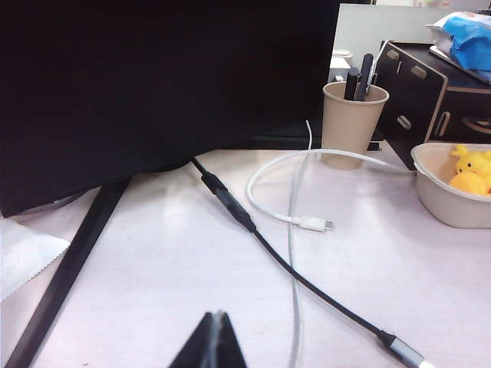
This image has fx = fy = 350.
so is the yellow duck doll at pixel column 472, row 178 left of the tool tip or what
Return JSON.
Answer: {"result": false}
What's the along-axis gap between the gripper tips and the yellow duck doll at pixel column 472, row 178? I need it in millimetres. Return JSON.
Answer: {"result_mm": 245}
